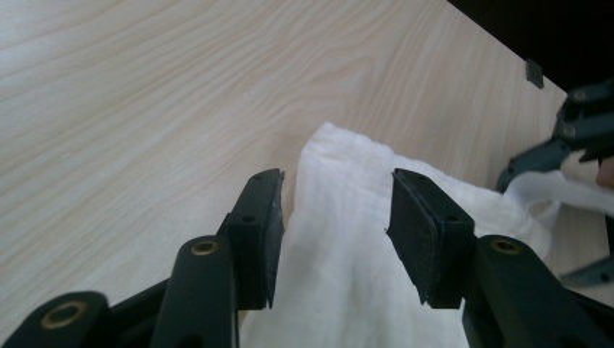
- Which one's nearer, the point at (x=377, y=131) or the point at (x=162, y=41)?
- The nearer to the camera, of the point at (x=377, y=131) and the point at (x=162, y=41), is the point at (x=162, y=41).
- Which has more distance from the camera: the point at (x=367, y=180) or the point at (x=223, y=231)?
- Between the point at (x=223, y=231) and the point at (x=367, y=180), the object deeper in the scene is the point at (x=367, y=180).
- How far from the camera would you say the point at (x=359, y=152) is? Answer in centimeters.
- The camera is separated from the point at (x=359, y=152) by 18.7 cm.
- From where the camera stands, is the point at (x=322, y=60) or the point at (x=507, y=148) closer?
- Of the point at (x=322, y=60) and the point at (x=507, y=148), the camera is closer to the point at (x=322, y=60).
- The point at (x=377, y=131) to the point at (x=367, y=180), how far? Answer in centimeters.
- The straight-line distance between the point at (x=377, y=131) and the point at (x=367, y=180) is 4.2 cm.
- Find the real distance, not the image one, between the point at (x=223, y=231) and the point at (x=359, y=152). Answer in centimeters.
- distance from the point at (x=223, y=231) to the point at (x=359, y=152) is roughly 12.9 cm
